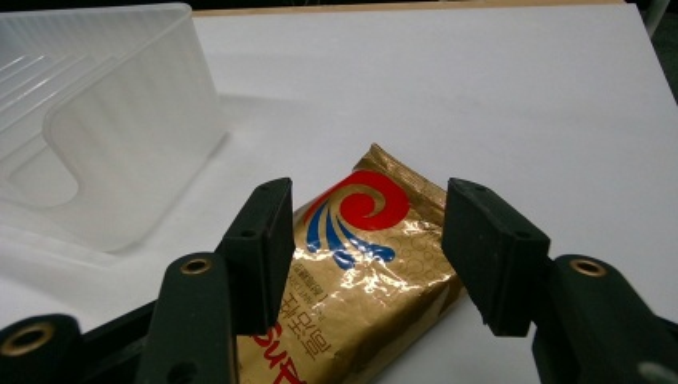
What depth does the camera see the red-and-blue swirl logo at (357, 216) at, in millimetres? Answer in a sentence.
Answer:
From where the picture was taken, the red-and-blue swirl logo at (357, 216) is about 165 mm away.
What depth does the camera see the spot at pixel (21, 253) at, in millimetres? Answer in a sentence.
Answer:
From where the picture was taken, the spot at pixel (21, 253) is about 227 mm away.
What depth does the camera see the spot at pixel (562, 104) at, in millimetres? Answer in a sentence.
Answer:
From where the picture was taken, the spot at pixel (562, 104) is about 243 mm away.
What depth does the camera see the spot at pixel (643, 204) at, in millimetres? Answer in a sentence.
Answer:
From where the picture was taken, the spot at pixel (643, 204) is about 180 mm away.
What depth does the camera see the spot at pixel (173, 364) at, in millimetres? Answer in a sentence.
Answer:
From where the picture was taken, the spot at pixel (173, 364) is about 48 mm away.
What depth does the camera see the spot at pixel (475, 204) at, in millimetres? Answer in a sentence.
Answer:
From where the picture was taken, the spot at pixel (475, 204) is about 83 mm away.
